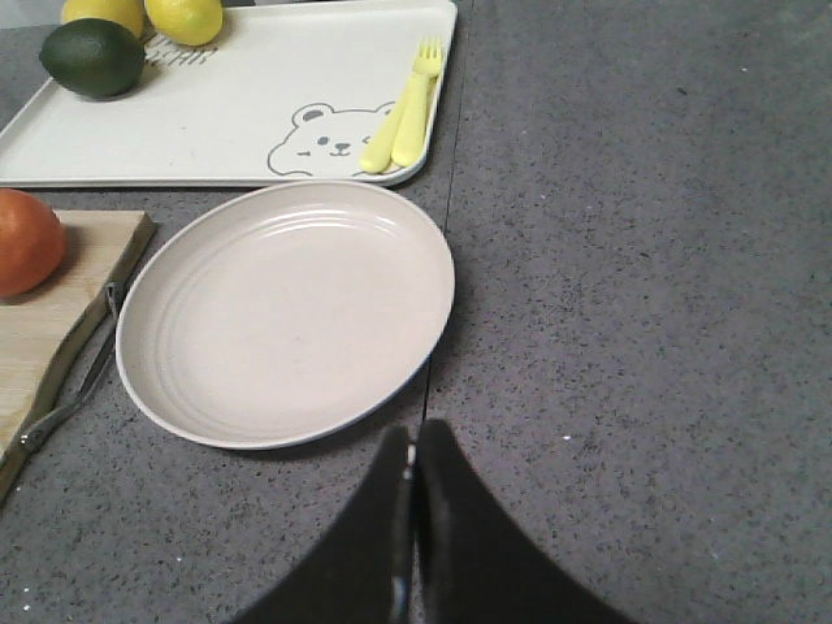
With the camera held level facing south, which way from centre lies the wooden cutting board seen at (47, 324), east or west?
East.
If you stood in front of the camera looking at it, would the plate seen at (284, 315) be on your right?
Yes.
